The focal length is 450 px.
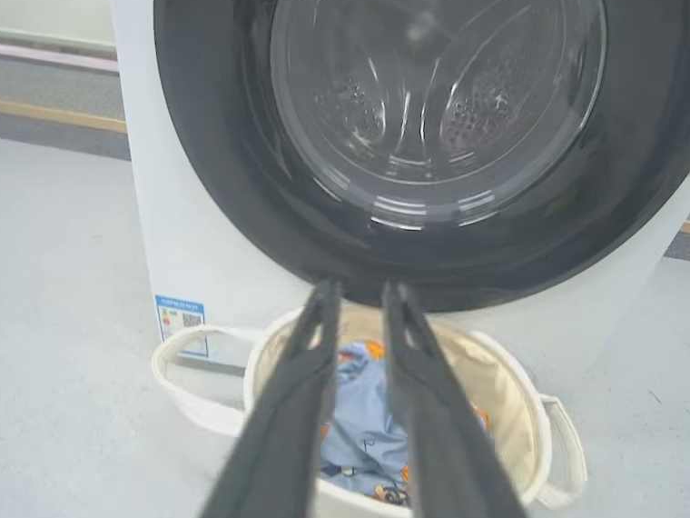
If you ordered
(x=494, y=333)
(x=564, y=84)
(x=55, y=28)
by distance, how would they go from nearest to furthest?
(x=564, y=84) → (x=494, y=333) → (x=55, y=28)

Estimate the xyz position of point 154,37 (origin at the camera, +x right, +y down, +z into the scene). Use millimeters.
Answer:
(-168, -196, 400)

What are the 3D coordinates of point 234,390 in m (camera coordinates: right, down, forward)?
(-0.167, 0.203, 0.710)

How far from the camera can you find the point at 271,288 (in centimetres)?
59.1

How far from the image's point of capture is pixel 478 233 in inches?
18.78

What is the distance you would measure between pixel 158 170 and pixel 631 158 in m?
0.484

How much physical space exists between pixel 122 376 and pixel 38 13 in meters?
1.210

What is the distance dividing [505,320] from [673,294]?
73.0 centimetres

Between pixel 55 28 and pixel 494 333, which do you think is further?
pixel 55 28

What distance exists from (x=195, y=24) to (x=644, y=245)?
1.659 feet

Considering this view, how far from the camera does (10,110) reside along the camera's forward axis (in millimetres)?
1190

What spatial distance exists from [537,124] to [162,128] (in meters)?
0.383

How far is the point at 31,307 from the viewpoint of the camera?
2.634ft

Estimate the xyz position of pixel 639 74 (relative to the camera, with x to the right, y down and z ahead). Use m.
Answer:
(0.247, -0.154, 0.350)

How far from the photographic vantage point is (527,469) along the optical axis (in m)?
0.414

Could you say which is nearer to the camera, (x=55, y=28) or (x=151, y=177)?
(x=151, y=177)

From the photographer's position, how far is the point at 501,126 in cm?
44.3

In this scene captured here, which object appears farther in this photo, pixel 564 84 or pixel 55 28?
pixel 55 28

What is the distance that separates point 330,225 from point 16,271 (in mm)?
706

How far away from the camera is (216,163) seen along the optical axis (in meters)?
0.456

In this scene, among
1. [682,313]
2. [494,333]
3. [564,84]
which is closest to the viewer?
[564,84]

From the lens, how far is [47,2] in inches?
50.58

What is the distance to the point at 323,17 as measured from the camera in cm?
41.1
